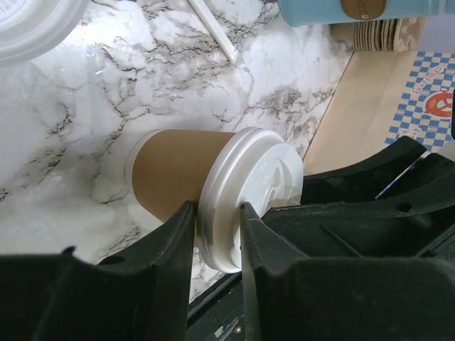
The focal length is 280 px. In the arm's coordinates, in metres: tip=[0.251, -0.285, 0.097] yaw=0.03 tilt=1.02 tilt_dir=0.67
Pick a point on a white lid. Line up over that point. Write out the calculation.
White lid: at (258, 170)
Going straight down, the gripper lands at: (164, 190)
Gap right in the picture ~ 0.018 m
Gap up in the picture ~ 0.019 m
Picture right, in the arm's axes = (cos(yaw), sin(yaw)) = (cos(0.03), sin(0.03)) = (1.000, 0.030)
Picture up, in the arm's axes = (-sin(yaw), cos(yaw)) = (-0.030, 1.000)
Move = gap right * picture right + gap up * picture up = 0.018 * (1.000, 0.030) + 0.019 * (-0.030, 1.000) = (0.017, 0.020) m
Goal = tip + move = (0.251, -0.285) + (0.017, 0.020) = (0.268, -0.265) m
Distance to move = sqrt(0.017**2 + 0.020**2) = 0.026 m
Already lined up (within 0.02 m)? 0.026 >= 0.02, so no
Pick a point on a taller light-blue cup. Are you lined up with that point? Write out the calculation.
Taller light-blue cup: at (299, 12)
Going straight down, the gripper lands at: (164, 190)
Gap right in the picture ~ 0.207 m
Gap up in the picture ~ 0.132 m
Picture right, in the arm's axes = (cos(yaw), sin(yaw)) = (cos(0.03), sin(0.03)) = (1.000, 0.030)
Picture up, in the arm's axes = (-sin(yaw), cos(yaw)) = (-0.030, 1.000)
Move = gap right * picture right + gap up * picture up = 0.207 * (1.000, 0.030) + 0.132 * (-0.030, 1.000) = (0.203, 0.138) m
Goal = tip + move = (0.251, -0.285) + (0.203, 0.138) = (0.454, -0.147) m
Distance to move = sqrt(0.203**2 + 0.138**2) = 0.245 m
Lined up (within 0.02 m)? 0.245 >= 0.02, so no
